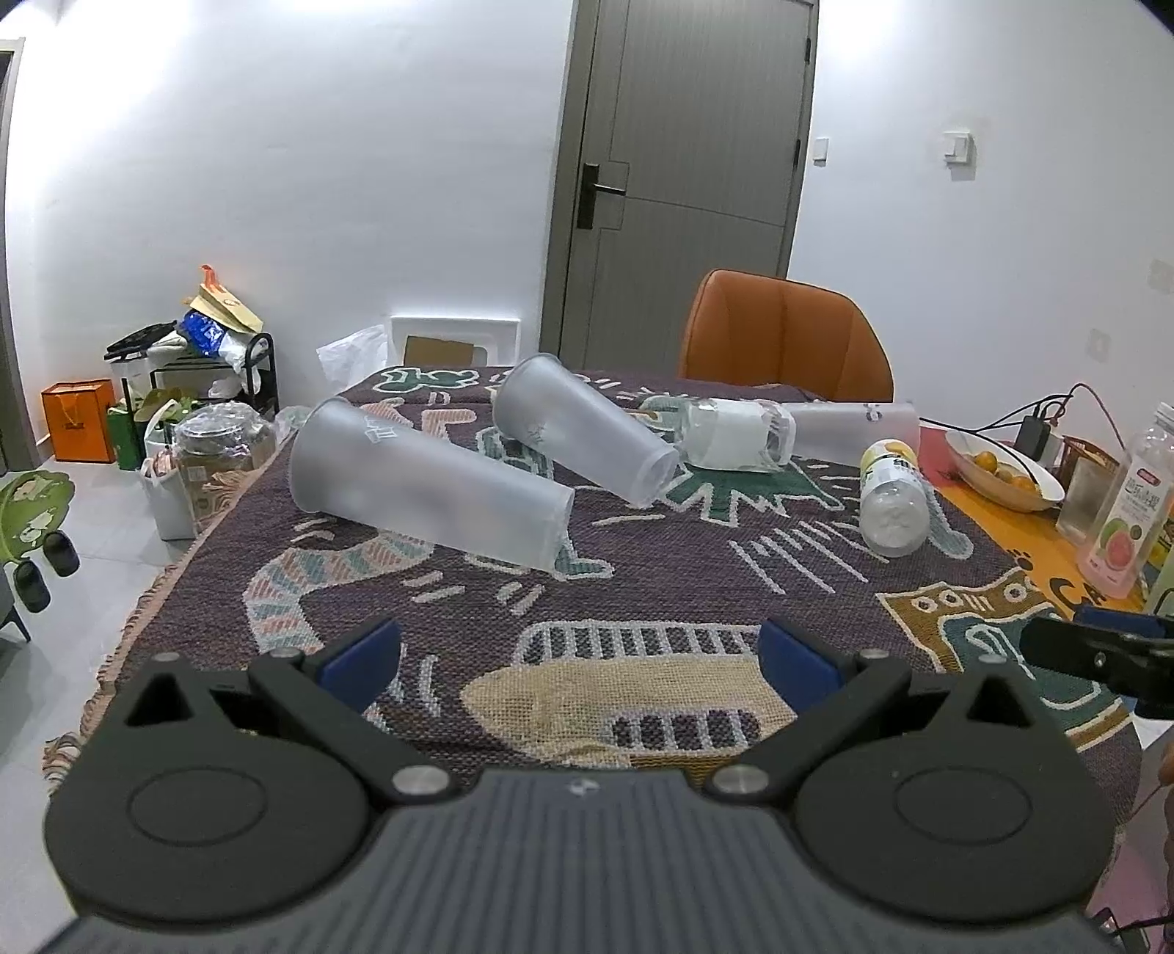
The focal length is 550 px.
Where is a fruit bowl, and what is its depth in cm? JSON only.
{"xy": [960, 455], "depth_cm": 56.7}
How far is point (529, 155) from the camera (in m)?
1.516
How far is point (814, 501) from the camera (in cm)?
46.3
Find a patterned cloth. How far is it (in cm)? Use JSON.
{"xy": [621, 657], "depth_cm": 28.4}
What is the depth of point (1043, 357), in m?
0.752
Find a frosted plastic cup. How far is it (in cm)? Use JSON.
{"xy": [356, 465], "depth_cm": 33.0}
